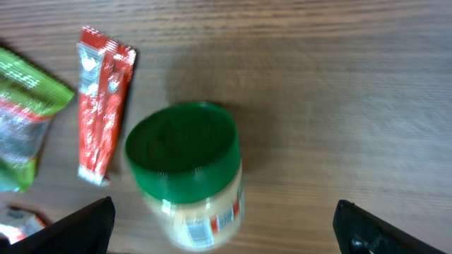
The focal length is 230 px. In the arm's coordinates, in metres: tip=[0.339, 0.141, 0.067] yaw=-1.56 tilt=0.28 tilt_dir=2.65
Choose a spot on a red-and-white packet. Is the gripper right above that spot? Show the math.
Red-and-white packet: pixel (107, 56)
Where the gripper would land: (232, 153)
Gap right in the image: about -0.084 m
Gap up in the image: about 0.032 m
Image right, in the arm's axes = (cos(yaw), sin(yaw)) = (cos(-1.56), sin(-1.56)) = (0.011, -1.000)
Image up, in the arm's axes = (-sin(yaw), cos(yaw)) = (1.000, 0.011)
Move = gap right * image right + gap up * image up = -0.084 * (0.011, -1.000) + 0.032 * (1.000, 0.011) = (0.031, 0.084) m
New position = tip + move = (0.339, 0.141) + (0.031, 0.084) = (0.370, 0.225) m
Distance to move = sqrt(0.031^2 + 0.084^2) = 0.090 m
Lined up (within 0.02 m)? 0.090 >= 0.02, so no
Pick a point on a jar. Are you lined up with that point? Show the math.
Jar: pixel (182, 151)
Where the gripper would land: (232, 153)
Gap right in the image: about -0.026 m
Gap up in the image: about 0.000 m
Image right, in the arm's axes = (cos(yaw), sin(yaw)) = (cos(-1.56), sin(-1.56)) = (0.011, -1.000)
Image up, in the arm's axes = (-sin(yaw), cos(yaw)) = (1.000, 0.011)
Move = gap right * image right + gap up * image up = -0.026 * (0.011, -1.000) + 0.000 * (1.000, 0.011) = (0.000, 0.026) m
New position = tip + move = (0.339, 0.141) + (0.000, 0.026) = (0.339, 0.167) m
Distance to move = sqrt(0.000^2 + 0.026^2) = 0.026 m
Lined up (within 0.02 m)? 0.026 >= 0.02, so no
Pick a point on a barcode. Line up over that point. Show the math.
Barcode: pixel (200, 231)
Where the gripper would land: (232, 153)
Gap right in the image: about -0.015 m
Gap up in the image: about -0.045 m
Image right, in the arm's axes = (cos(yaw), sin(yaw)) = (cos(-1.56), sin(-1.56)) = (0.011, -1.000)
Image up, in the arm's axes = (-sin(yaw), cos(yaw)) = (1.000, 0.011)
Move = gap right * image right + gap up * image up = -0.015 * (0.011, -1.000) + (-0.045) * (1.000, 0.011) = (-0.045, 0.015) m
New position = tip + move = (0.339, 0.141) + (-0.045, 0.015) = (0.294, 0.156) m
Distance to move = sqrt((-0.045)^2 + 0.015^2) = 0.047 m
Lined up before moving (within 0.02 m)? 0.047 >= 0.02, so no
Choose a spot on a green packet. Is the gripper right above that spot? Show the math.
Green packet: pixel (35, 95)
Where the gripper would land: (232, 153)
Gap right in the image: about -0.145 m
Gap up in the image: about 0.004 m
Image right, in the arm's axes = (cos(yaw), sin(yaw)) = (cos(-1.56), sin(-1.56)) = (0.011, -1.000)
Image up, in the arm's axes = (-sin(yaw), cos(yaw)) = (1.000, 0.011)
Move = gap right * image right + gap up * image up = -0.145 * (0.011, -1.000) + 0.004 * (1.000, 0.011) = (0.002, 0.145) m
New position = tip + move = (0.339, 0.141) + (0.002, 0.145) = (0.341, 0.286) m
Distance to move = sqrt(0.002^2 + 0.145^2) = 0.145 m
Lined up (within 0.02 m)? 0.145 >= 0.02, so no
